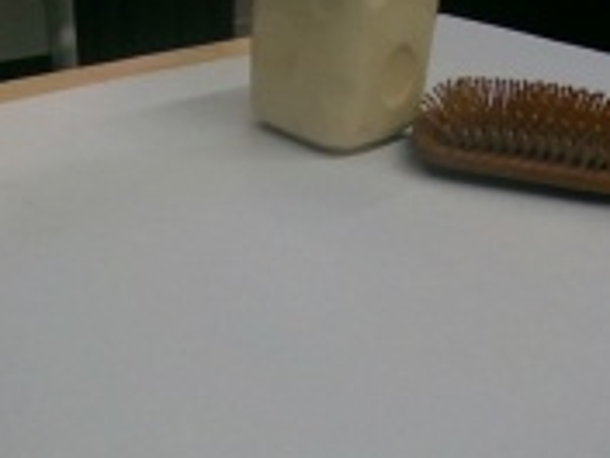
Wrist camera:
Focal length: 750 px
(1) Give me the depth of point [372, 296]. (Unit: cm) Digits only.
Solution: 29.2
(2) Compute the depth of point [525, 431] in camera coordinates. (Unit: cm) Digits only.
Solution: 22.8
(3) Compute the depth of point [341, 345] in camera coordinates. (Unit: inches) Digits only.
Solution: 10.2
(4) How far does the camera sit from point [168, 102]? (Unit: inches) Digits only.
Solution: 18.8
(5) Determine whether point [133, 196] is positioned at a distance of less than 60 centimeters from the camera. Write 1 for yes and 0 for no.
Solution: 1
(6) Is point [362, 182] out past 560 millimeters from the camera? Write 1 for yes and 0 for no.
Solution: 0
